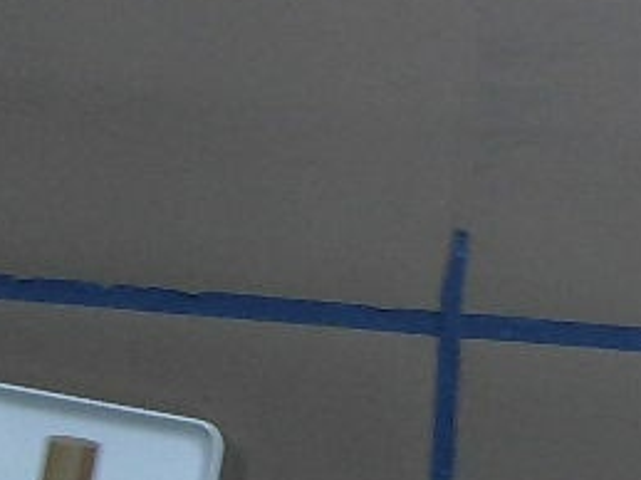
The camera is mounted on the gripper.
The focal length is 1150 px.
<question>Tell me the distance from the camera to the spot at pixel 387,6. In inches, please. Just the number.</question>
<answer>18.5</answer>
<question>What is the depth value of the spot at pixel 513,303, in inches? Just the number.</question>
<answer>18.0</answer>
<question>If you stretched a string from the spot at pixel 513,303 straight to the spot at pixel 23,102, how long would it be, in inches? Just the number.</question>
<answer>8.2</answer>
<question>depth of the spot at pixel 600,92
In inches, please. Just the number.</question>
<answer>18.2</answer>
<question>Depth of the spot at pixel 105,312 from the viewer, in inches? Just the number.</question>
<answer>18.3</answer>
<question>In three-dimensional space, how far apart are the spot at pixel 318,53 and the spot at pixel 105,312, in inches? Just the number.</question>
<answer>5.2</answer>
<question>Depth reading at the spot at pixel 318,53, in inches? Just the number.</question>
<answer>18.5</answer>
